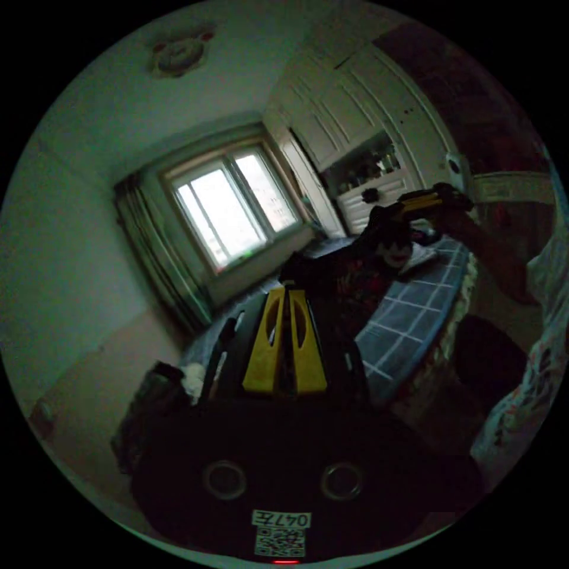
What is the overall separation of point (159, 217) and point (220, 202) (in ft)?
3.66

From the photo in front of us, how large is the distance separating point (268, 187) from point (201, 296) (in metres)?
2.38

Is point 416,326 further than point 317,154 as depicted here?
No

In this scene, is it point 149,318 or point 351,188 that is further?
point 351,188

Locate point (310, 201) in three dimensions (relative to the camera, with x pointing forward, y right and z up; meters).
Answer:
(2.724, 0.415, 1.563)

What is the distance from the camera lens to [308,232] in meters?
3.04

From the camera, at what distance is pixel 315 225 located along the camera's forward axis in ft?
9.73

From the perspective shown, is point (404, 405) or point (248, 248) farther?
point (248, 248)

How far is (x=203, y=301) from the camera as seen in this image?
232.2 centimetres

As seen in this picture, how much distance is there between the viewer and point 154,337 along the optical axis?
4.789ft

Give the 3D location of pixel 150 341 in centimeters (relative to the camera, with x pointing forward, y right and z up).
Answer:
(136.4, -143.7, -54.8)

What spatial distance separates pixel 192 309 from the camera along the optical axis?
2.15m

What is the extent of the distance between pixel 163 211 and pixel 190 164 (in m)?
1.06

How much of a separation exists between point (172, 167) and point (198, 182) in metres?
0.59

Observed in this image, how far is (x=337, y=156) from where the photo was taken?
167.6cm

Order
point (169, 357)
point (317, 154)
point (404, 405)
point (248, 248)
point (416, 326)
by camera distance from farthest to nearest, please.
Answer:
point (248, 248) → point (317, 154) → point (169, 357) → point (416, 326) → point (404, 405)

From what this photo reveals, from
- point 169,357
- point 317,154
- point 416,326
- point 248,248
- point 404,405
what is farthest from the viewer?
point 248,248

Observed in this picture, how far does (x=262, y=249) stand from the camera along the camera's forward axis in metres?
2.77

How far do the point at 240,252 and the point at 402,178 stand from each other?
2.66m

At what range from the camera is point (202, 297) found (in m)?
2.33

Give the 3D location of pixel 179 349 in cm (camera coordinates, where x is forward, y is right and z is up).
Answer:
(178.8, -136.1, -76.5)

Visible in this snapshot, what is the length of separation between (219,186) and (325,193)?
75.42 inches

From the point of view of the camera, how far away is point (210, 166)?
2437 millimetres
